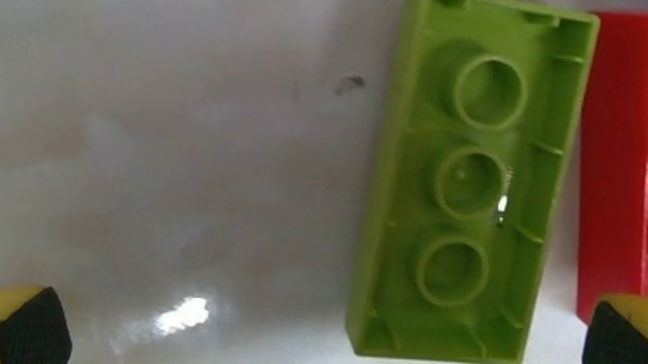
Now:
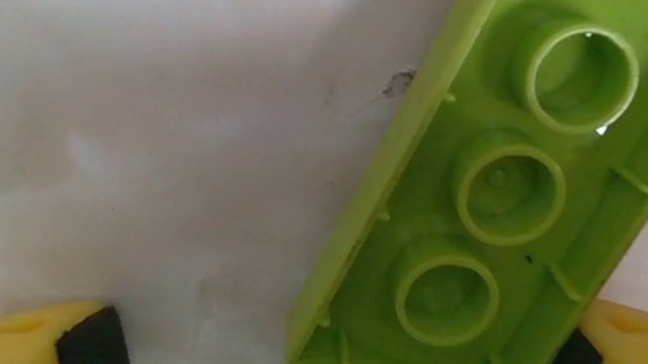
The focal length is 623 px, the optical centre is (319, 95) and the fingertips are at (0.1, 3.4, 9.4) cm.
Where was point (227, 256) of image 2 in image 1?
[209, 222]
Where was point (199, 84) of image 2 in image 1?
[198, 81]
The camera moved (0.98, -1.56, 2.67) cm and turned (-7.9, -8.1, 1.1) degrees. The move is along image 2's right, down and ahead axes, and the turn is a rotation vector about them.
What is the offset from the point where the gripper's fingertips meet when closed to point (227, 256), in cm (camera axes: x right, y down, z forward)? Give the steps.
In image 1: (209, 222)
Lens distortion: small
Corrected for the turn = (209, 222) rotated by (7.9, 8.1, -1.1) degrees = (301, 134)
Parallax in y = 134 − 256 = -122 px
Pixels from centre = 134 − 95 = 39 px
Depth = (focal length × move down − pixels from centre × move ahead) ÷ parallax = (623 × (-1.56) − 39 × 2.67) ÷ (-122) = (-971.88 − 104.13) ÷ (-122) = -1076.01 ÷ (-122) = 8.8 cm
Right of the camera = (x − centre x) × depth ÷ focal length = (227 − 319) × 8.8 ÷ 623 = -1.3 cm
Down from the camera = (y − centre y) × depth ÷ focal length = (256 − 95) × 8.8 ÷ 623 = 2.3 cm
From the fingertips = (right, down, depth) − fingertips = (-1.3, 2.3, 8.8) − (0.1, 3.4, 9.4) = (-1.4, -1.1, -0.6) cm
Between the fingers? maybe
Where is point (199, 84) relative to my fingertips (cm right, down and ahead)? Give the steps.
In image 1: (198, 81)
Lens distortion: small
Corrected for the turn = (198, 81) rotated by (7.9, 8.1, -1.1) degrees = (286, -3)
Parallax in x = 286 − 199 = 87 px
Pixels from centre = 286 − 319 = -33 px
Depth = (focal length × move right − pixels from centre × move ahead) ÷ parallax = (623 × 0.98 − (-33) × 2.67) ÷ 87 = (610.54 − (-88.11)) ÷ 87 = 698.65 ÷ 87 = 8.0 cm
Right of the camera = (x − centre x) × depth ÷ focal length = (199 − 319) × 8.0 ÷ 623 = -1.5 cm
Down from the camera = (y − centre y) × depth ÷ focal length = (84 − 95) × 8.0 ÷ 623 = -0.1 cm
From the fingertips = (right, down, depth) − fingertips = (-1.5, -0.1, 8.0) − (0.1, 3.4, 9.4) = (-1.6, -3.5, -1.4) cm
Between the fingers? no
